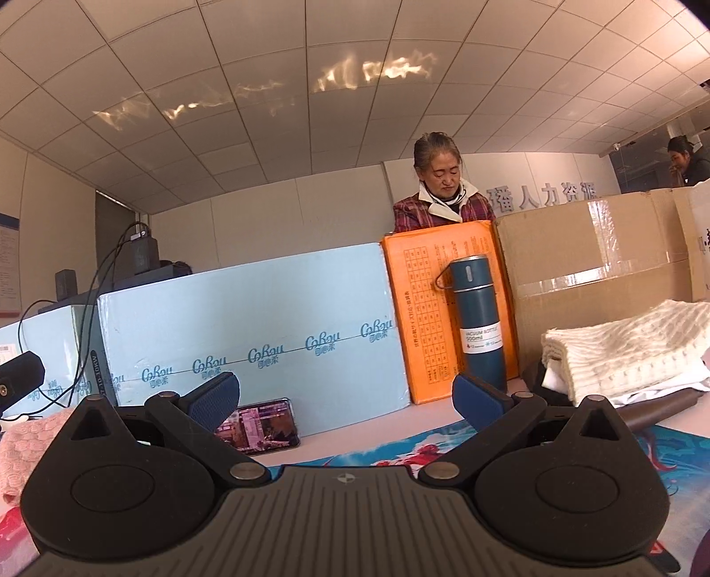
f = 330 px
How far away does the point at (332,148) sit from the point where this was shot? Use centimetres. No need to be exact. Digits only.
355
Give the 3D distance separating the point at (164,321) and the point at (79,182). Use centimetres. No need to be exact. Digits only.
338
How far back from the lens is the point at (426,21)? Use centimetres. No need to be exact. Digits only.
163
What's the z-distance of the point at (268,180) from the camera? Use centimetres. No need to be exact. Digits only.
406
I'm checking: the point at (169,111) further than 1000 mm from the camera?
Yes.
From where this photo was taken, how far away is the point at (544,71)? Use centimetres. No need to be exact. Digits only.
217
